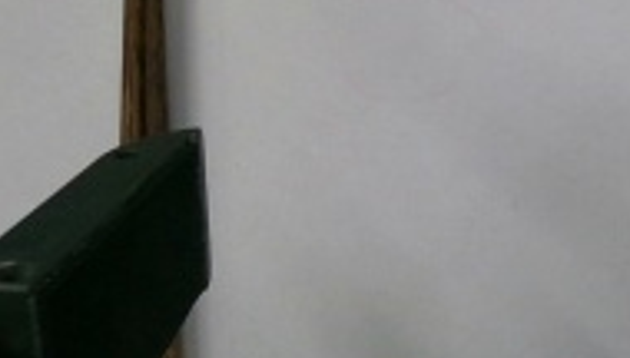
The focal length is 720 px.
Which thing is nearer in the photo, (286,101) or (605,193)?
(605,193)

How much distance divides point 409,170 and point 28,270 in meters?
0.11

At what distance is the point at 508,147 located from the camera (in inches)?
6.44

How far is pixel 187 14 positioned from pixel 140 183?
0.506 feet

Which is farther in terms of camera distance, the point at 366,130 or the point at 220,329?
the point at 366,130

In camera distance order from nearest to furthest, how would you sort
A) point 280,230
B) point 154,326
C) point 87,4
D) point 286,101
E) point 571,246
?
point 154,326 → point 571,246 → point 280,230 → point 286,101 → point 87,4

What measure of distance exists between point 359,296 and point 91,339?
87mm

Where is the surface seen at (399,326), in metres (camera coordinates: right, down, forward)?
(0.017, 0.029, 0.146)

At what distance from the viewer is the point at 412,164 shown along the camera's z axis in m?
0.17

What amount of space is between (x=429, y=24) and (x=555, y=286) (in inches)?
3.32

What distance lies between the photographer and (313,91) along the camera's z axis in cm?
19.1

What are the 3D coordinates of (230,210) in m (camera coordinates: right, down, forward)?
(-0.019, 0.007, 0.176)

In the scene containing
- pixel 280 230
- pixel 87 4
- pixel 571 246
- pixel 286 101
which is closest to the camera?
pixel 571 246

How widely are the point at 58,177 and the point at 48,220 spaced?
5.12 inches

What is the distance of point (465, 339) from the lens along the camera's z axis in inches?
5.54

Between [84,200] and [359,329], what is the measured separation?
3.29 inches

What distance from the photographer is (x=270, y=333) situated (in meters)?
0.15

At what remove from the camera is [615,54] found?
0.17 metres

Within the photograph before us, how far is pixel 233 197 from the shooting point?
17.8 centimetres

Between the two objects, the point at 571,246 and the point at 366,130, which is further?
the point at 366,130

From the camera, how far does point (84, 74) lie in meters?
0.22

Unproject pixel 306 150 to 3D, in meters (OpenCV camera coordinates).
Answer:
(-0.001, -0.007, 0.179)

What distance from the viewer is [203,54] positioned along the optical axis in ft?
0.69
